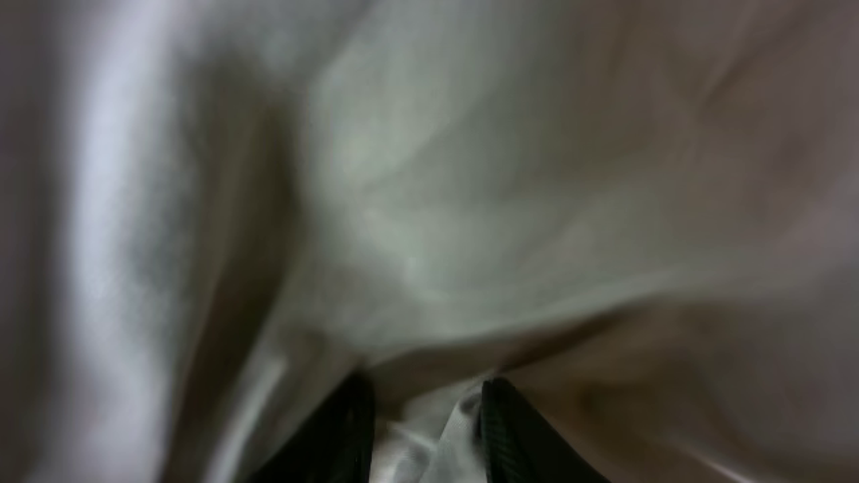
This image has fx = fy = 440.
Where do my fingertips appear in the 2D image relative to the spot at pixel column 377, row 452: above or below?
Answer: Above.
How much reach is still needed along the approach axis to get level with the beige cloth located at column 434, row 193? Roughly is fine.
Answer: 2 centimeters.
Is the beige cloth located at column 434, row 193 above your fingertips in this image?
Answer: Yes.
